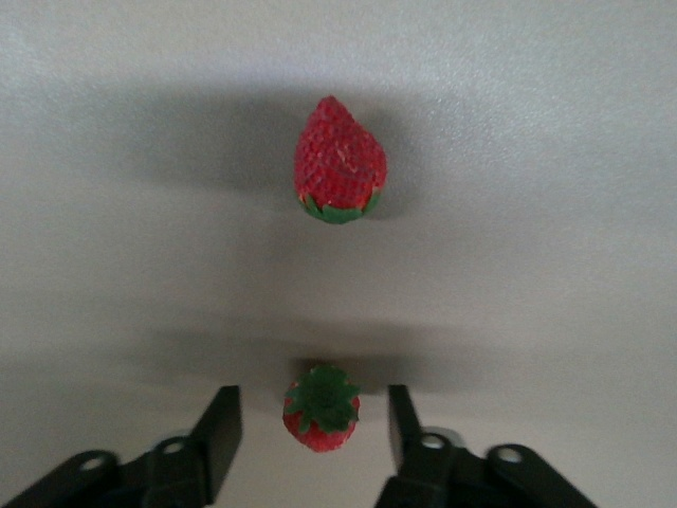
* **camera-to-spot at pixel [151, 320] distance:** 17.6 cm.
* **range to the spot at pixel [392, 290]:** 16.8 cm.
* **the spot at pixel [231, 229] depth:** 16.2 cm.
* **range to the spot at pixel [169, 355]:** 18.1 cm.
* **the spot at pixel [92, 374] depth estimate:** 18.5 cm.
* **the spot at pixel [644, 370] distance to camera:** 17.5 cm.
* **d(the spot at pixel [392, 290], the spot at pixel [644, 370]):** 11.6 cm.
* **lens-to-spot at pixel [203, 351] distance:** 18.0 cm.
